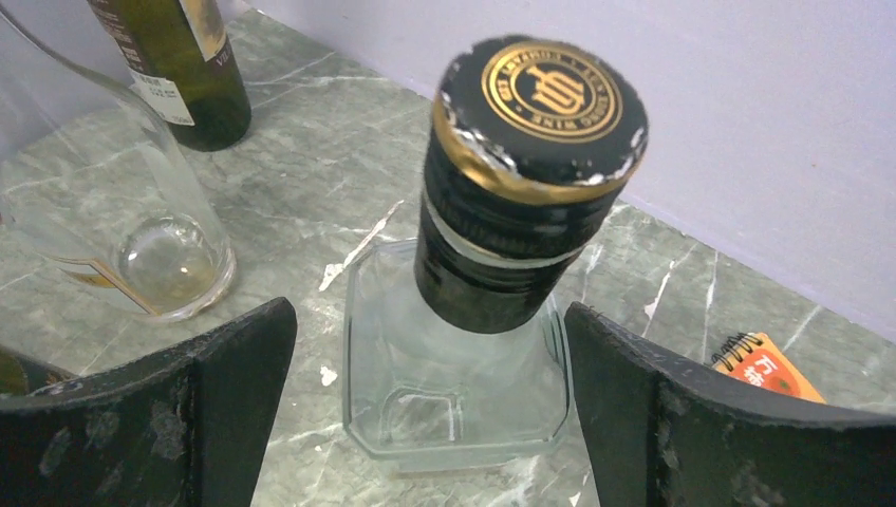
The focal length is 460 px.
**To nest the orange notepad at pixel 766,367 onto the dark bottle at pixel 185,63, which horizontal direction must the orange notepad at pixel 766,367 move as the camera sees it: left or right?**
left

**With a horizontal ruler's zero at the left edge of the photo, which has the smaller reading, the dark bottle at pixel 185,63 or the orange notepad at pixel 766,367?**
the dark bottle

